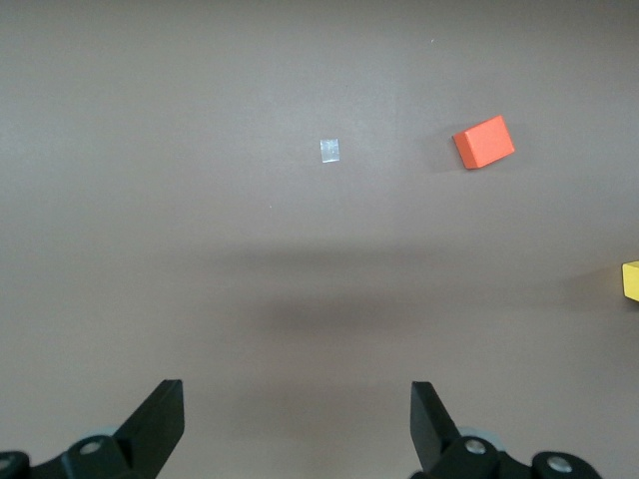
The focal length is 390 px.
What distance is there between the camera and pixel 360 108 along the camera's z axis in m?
0.520

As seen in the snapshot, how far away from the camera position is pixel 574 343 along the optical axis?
56.5cm

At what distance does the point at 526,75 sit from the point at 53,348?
0.786m

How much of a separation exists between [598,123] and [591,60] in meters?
0.082

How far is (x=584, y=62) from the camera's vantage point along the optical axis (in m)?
0.504

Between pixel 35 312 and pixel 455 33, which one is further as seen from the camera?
pixel 35 312

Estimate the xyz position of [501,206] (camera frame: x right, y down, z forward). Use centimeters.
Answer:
(24.9, -5.3, 53.6)

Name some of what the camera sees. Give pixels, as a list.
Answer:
- yellow cube (632, 279)

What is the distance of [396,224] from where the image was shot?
0.543 meters

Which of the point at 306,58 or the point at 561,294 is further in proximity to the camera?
the point at 561,294

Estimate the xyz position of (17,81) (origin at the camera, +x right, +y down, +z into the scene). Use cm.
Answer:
(-41.6, -22.2, 52.5)

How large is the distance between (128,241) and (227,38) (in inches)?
12.38

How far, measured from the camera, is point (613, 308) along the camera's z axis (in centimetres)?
55.5

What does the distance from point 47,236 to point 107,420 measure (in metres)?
0.299

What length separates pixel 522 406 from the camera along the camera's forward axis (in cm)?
58.2

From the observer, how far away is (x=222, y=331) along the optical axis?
0.575 metres

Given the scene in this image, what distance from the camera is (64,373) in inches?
23.29
